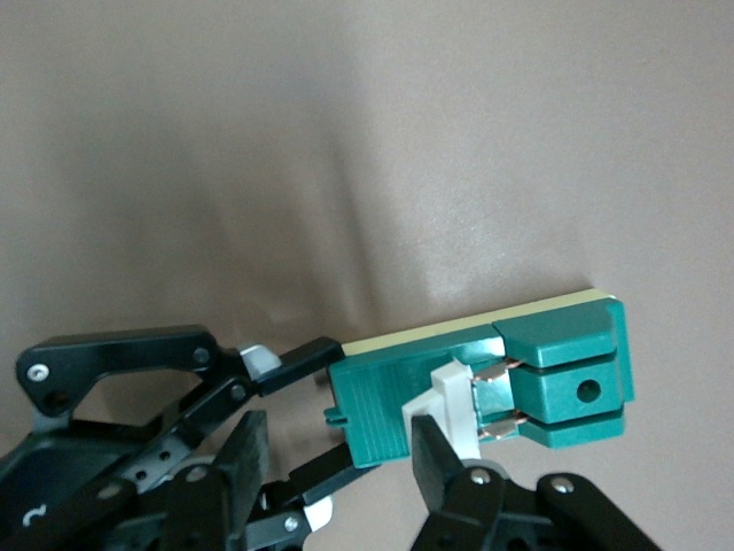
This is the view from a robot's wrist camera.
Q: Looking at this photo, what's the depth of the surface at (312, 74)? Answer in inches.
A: about 7.2 in
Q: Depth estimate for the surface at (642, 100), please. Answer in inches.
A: about 7.3 in
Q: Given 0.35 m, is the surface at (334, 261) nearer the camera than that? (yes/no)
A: yes
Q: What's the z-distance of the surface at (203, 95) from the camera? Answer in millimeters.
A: about 182 mm
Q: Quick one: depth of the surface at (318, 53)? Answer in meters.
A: about 0.181 m
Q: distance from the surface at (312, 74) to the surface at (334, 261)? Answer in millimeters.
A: about 78 mm
